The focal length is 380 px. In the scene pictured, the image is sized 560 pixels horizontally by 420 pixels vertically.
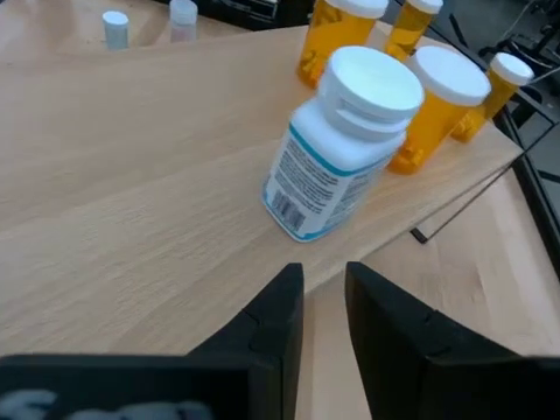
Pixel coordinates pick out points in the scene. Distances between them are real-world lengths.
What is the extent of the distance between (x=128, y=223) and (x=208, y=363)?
15.0cm

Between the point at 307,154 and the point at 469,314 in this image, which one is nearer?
the point at 307,154

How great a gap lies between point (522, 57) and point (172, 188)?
3.40 meters

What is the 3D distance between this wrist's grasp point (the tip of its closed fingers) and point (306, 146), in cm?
6.2

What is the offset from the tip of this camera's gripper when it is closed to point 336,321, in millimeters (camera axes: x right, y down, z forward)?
(37, 79, 220)

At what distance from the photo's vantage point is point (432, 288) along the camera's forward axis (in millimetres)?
378

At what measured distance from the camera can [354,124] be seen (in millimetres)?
139

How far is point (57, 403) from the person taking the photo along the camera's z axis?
36mm

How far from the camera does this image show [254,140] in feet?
0.74

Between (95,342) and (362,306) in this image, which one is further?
(95,342)

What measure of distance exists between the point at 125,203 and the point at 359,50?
0.404ft

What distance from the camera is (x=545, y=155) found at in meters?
2.27

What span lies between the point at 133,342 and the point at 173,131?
0.12m

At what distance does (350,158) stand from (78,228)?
11.9 centimetres

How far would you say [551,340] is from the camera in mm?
379

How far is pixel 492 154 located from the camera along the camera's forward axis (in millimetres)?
286

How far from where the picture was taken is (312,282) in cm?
17.7

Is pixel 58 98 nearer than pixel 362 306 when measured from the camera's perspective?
No

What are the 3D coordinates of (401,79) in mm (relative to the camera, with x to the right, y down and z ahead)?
(47, -51, 145)

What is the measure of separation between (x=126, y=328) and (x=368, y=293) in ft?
0.34

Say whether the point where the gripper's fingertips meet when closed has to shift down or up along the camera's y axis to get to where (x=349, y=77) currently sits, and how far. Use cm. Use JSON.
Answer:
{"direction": "up", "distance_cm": 6.7}

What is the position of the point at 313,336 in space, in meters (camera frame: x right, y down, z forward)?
(0.028, 0.106, 0.314)

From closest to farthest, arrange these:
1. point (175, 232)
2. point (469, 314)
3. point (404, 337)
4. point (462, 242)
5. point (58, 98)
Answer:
point (404, 337) < point (175, 232) < point (58, 98) < point (469, 314) < point (462, 242)

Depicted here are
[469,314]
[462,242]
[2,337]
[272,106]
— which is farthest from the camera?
[462,242]

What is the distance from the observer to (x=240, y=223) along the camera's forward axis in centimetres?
18.7

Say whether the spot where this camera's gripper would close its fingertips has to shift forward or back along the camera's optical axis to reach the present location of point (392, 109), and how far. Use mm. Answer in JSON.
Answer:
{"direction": "forward", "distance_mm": 23}

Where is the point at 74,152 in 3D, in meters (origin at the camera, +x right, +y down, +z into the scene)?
(-0.101, -0.028, 0.185)
